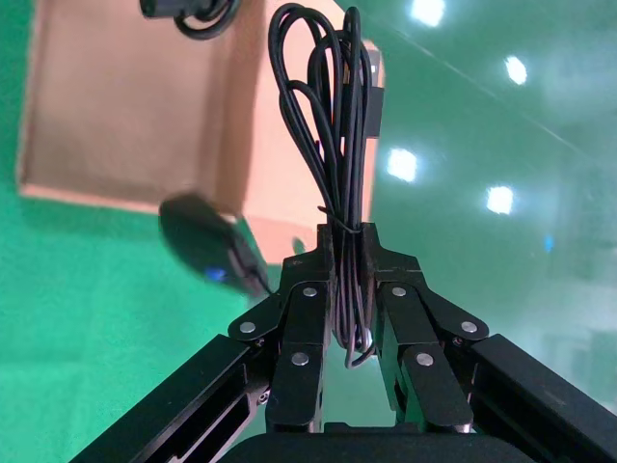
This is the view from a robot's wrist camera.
point 439,445-to-point 147,69 depth gap:
0.333 m
farther from viewpoint point 388,364 vs point 408,30:
point 408,30
true distance point 533,322 to point 608,351:
0.397 m
spatial distance point 408,30 to point 439,445:
0.622 m
direct distance point 171,126–point 388,364:
0.369 m
